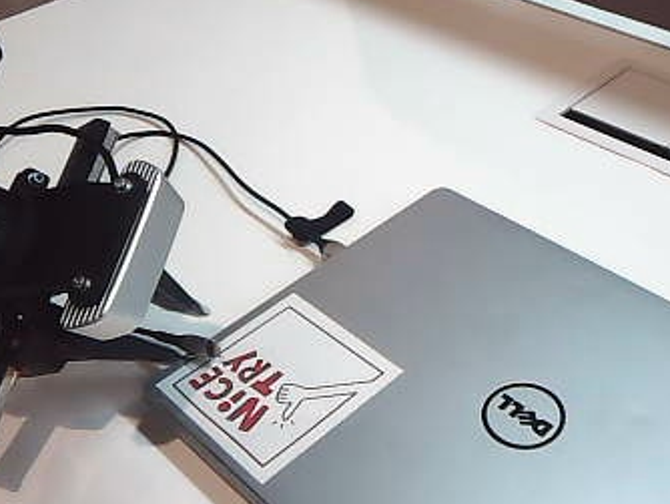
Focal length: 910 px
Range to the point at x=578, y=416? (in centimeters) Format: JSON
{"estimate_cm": 43.2}
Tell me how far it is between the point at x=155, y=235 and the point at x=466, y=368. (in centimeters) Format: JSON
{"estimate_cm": 17.4}
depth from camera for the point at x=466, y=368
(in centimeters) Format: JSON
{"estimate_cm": 46.5}
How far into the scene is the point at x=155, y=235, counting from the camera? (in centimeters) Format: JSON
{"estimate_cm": 38.8}
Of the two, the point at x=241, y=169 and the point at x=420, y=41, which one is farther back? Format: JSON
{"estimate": "point at x=420, y=41"}
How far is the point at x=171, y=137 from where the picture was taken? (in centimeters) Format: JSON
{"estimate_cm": 71.0}
